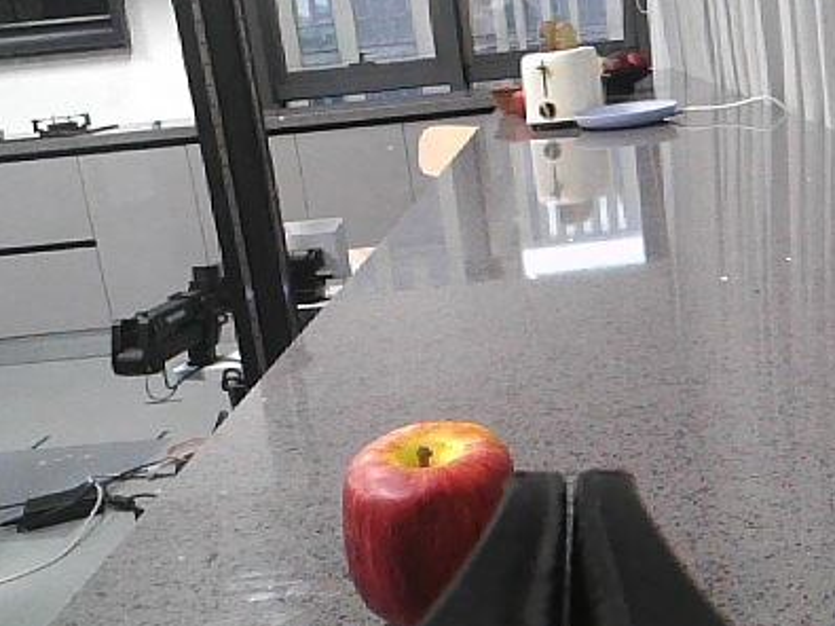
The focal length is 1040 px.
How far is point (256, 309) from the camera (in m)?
2.180
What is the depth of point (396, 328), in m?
0.813
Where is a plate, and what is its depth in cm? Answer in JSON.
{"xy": [631, 113], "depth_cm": 214.9}
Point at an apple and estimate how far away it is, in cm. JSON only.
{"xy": [419, 487], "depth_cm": 35.6}
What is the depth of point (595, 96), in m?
2.351
